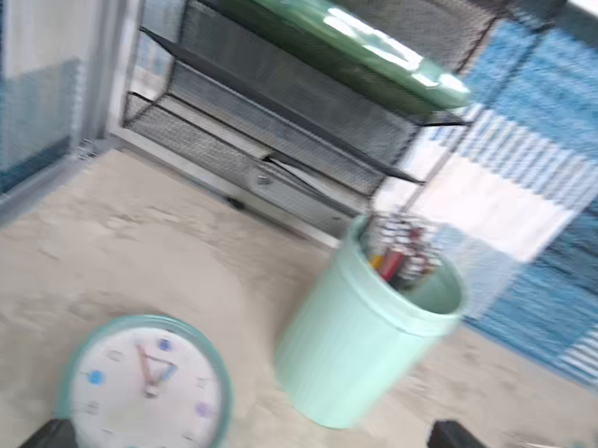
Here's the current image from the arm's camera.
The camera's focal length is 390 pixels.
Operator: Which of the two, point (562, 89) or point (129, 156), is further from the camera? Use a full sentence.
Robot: Measured from the camera, the farther of point (562, 89) and point (129, 156) is point (129, 156).
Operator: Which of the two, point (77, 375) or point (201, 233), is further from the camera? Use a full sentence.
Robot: Measured from the camera, the farther of point (77, 375) and point (201, 233) is point (201, 233).
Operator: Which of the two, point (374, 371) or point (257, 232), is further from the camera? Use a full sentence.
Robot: Measured from the camera, the farther of point (374, 371) and point (257, 232) is point (257, 232).
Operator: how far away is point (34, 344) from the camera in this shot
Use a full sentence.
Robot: Point (34, 344) appears at a camera distance of 0.285 m.
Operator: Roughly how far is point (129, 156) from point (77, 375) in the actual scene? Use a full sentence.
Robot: The vector from point (129, 156) to point (77, 375) has a length of 0.337 m.
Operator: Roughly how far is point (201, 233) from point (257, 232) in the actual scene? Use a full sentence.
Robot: The direct distance between point (201, 233) and point (257, 232) works out to 0.080 m.
